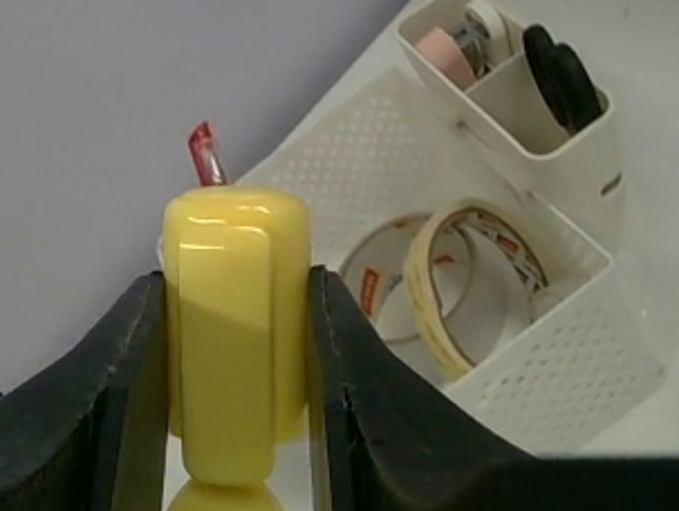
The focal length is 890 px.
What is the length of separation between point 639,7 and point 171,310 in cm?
52.7

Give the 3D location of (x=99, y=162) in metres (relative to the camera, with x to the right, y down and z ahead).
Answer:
(-0.169, -0.065, 0.610)

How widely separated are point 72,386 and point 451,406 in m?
0.04

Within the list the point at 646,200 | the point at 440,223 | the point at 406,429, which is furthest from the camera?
the point at 646,200

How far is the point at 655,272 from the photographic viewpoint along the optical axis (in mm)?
470

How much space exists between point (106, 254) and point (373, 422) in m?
0.58

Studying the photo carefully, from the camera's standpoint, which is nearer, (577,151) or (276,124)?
(577,151)

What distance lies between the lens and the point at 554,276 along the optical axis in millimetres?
446

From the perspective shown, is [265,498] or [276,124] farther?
[276,124]

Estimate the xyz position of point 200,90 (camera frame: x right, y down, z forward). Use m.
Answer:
(-0.102, -0.121, 0.637)

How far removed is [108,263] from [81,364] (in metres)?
0.56

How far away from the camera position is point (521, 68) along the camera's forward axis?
41.3cm

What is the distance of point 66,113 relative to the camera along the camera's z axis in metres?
0.58

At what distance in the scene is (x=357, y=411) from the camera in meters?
0.09

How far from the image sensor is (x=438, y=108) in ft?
1.48

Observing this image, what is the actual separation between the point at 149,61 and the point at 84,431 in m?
0.55

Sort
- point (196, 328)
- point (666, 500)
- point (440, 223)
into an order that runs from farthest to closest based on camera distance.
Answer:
point (440, 223) → point (196, 328) → point (666, 500)

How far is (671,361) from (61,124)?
1.304 ft

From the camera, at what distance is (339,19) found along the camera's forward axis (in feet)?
2.26

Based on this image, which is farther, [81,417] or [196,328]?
[196,328]

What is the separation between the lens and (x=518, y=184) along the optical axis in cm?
40.0

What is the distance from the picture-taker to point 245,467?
0.474ft

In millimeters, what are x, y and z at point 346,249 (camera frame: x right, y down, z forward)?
(3, -4, 574)
